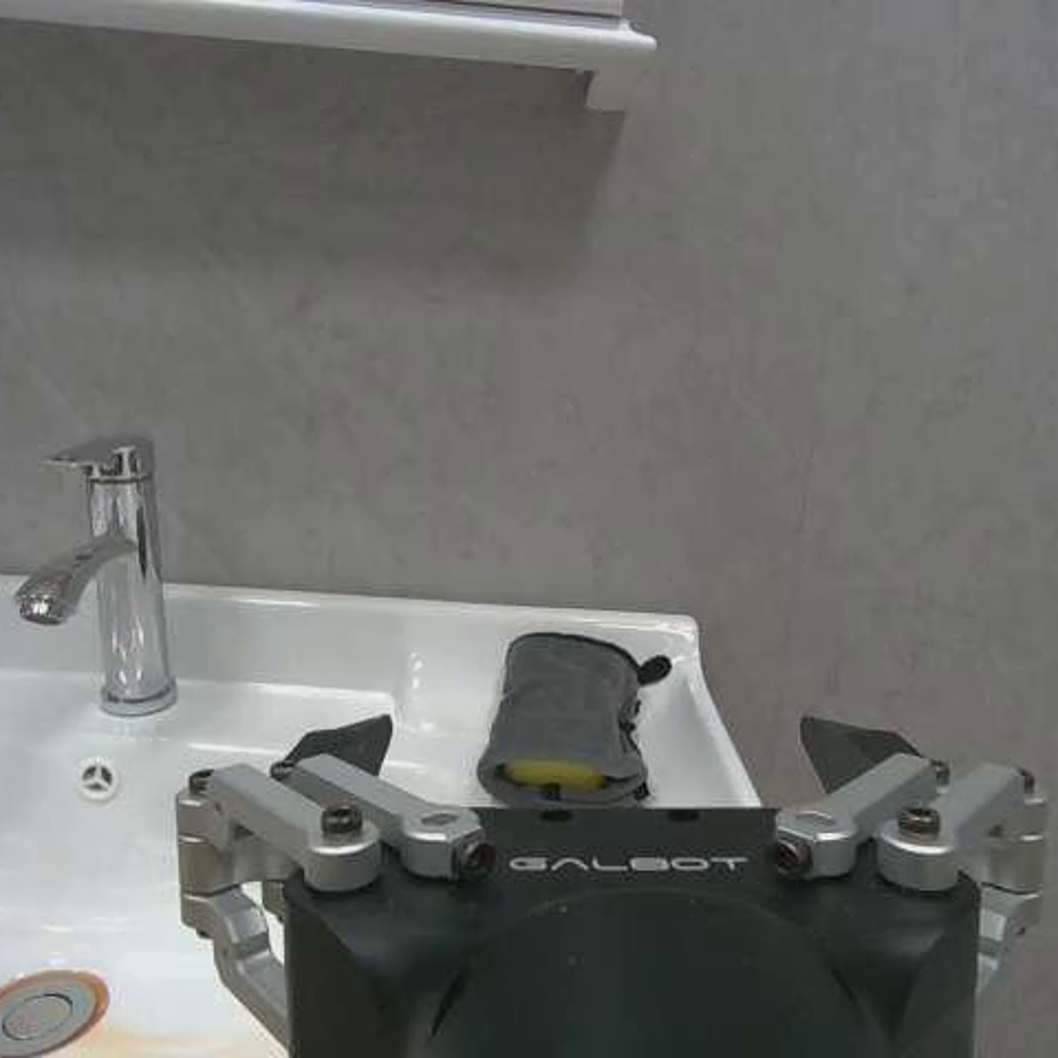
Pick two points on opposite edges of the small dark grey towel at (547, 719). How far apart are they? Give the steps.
Actual span ≈ 8.7 cm
Opposite edges: (499, 711), (632, 735)
Apparent span = √((632 - 499)² + (735 - 711)²) = 135 px
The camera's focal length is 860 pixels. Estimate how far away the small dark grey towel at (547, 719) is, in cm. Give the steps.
Depth = focal length · actual span / apparent span = 860 · 8.7 / 135 = 55.4 cm
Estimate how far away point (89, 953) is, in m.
0.533
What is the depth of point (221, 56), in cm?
57.9
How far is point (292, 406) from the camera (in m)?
0.637
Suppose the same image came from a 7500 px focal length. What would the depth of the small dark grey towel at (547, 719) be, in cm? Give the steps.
Depth = focal length · actual span / apparent span = 7500 · 8.7 / 135 = 483.3 cm
